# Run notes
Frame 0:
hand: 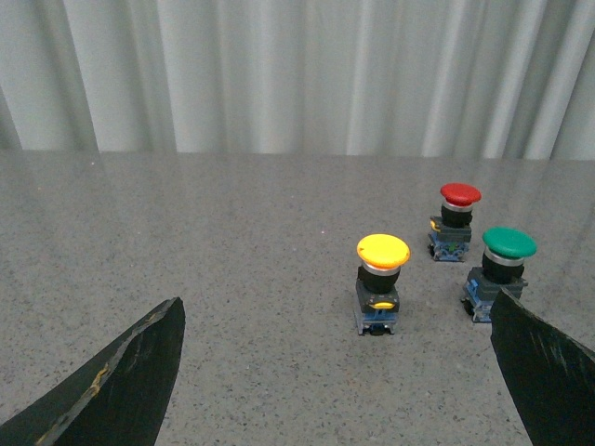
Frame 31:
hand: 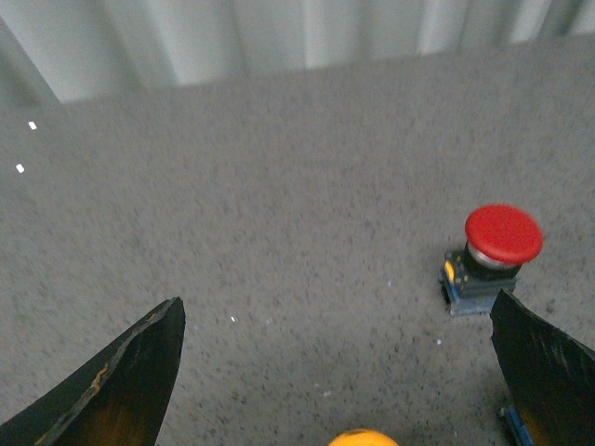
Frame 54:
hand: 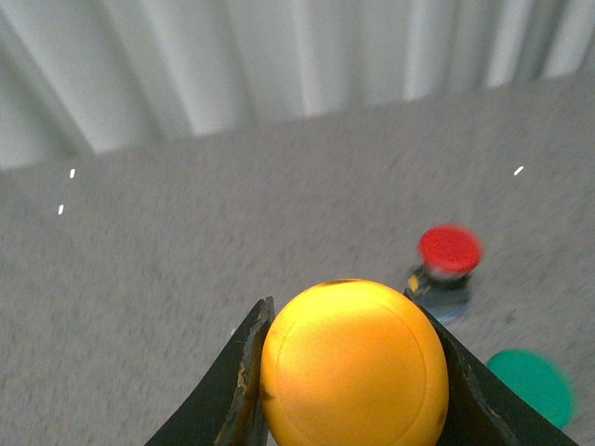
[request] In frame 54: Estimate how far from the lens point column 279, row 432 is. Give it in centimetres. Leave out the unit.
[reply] 7.0
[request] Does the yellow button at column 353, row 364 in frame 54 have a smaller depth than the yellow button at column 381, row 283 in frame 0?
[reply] yes
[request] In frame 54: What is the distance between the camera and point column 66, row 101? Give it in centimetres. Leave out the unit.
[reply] 48.2
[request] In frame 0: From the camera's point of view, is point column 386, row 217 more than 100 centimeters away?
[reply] no
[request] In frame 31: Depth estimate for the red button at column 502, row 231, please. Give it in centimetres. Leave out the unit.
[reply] 19.2
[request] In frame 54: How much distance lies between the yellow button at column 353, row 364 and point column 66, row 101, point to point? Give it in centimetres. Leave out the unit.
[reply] 55.1
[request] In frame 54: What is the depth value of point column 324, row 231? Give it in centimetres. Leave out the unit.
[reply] 36.2
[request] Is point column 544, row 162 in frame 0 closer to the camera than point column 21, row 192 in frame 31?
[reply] no
